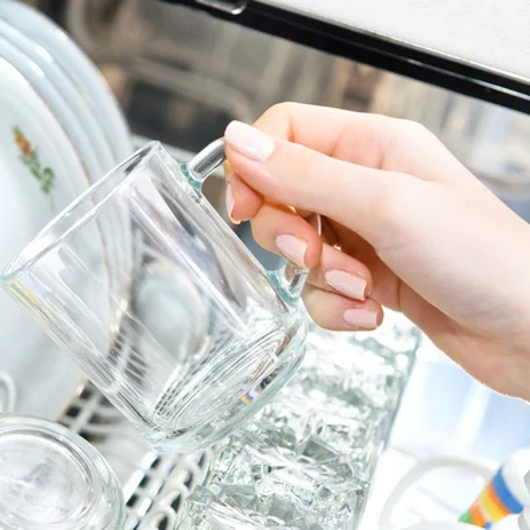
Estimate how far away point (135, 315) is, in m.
0.476
